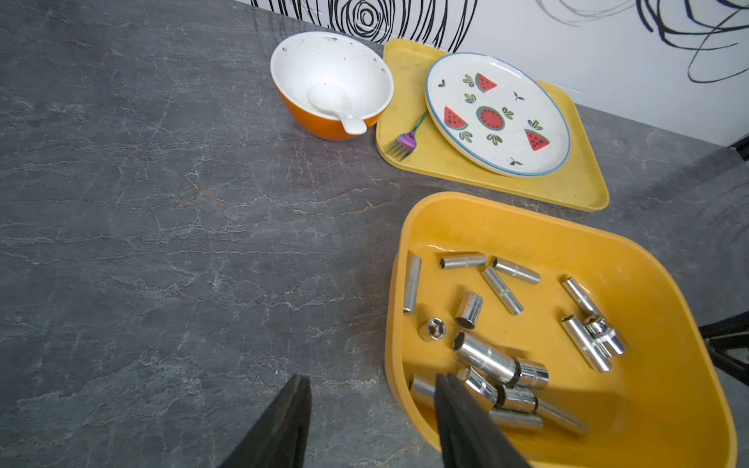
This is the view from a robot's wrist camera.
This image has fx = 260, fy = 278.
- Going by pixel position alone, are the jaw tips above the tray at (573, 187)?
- no
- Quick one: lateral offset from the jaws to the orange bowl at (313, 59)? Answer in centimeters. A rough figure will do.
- left 6 centimeters
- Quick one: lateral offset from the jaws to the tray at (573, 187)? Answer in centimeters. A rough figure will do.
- right 26 centimeters
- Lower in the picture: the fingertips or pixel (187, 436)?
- pixel (187, 436)
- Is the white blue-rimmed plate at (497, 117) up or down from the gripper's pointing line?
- up
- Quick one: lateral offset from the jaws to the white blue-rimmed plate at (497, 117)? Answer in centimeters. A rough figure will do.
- right 17 centimeters
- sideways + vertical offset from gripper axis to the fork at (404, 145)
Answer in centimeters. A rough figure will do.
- right 4 centimeters and up 4 centimeters
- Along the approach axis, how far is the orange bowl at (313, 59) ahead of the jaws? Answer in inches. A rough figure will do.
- approximately 11 inches
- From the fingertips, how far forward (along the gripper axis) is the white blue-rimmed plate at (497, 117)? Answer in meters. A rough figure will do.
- approximately 0.32 meters
